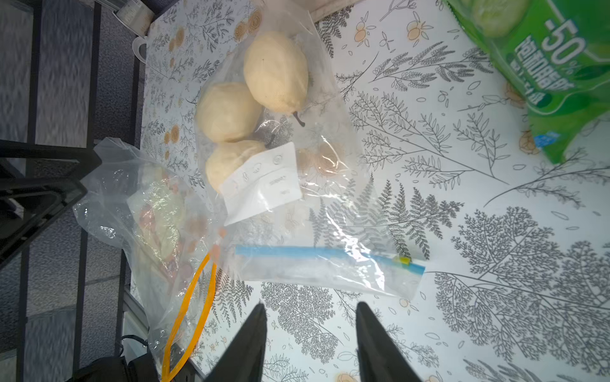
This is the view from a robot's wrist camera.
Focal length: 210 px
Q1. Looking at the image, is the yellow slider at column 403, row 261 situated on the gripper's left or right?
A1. Relative to my fingers, the yellow slider at column 403, row 261 is on my right.

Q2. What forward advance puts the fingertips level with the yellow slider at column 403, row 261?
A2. The remaining forward travel before the fingers are even with the yellow slider at column 403, row 261 is 9.4 cm.

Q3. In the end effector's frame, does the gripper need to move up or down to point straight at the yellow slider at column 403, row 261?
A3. In the tool frame, the vertical direction toward the yellow slider at column 403, row 261 is down.

